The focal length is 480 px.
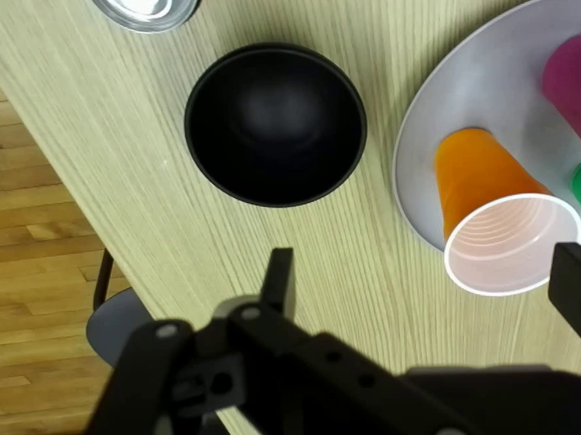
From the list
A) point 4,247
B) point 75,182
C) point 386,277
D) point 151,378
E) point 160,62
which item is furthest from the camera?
point 4,247

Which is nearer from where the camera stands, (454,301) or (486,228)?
(486,228)

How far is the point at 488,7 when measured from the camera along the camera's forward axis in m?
0.329

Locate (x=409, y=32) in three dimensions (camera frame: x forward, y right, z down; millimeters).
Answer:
(341, 88, -136)

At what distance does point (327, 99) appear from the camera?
34.7cm

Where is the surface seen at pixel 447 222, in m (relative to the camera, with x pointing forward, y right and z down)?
(0.325, 0.110, 0.003)

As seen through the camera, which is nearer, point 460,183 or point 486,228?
point 460,183

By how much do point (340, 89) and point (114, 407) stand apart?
269 millimetres

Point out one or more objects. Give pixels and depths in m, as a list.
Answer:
- orange cup (486, 178): 0.313 m
- black bowl (275, 125): 0.369 m
- grey plate (427, 157): 0.401 m

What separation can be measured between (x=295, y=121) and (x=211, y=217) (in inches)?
5.20

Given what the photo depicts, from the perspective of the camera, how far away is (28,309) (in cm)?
159.0

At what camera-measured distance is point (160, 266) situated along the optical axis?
0.483 meters

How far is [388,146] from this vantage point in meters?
0.400

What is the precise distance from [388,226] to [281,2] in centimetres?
22.6

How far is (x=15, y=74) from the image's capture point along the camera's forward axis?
36.2 cm

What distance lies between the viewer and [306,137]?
1.236 ft

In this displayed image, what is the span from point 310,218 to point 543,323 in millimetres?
332

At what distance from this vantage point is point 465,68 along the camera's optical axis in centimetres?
35.1
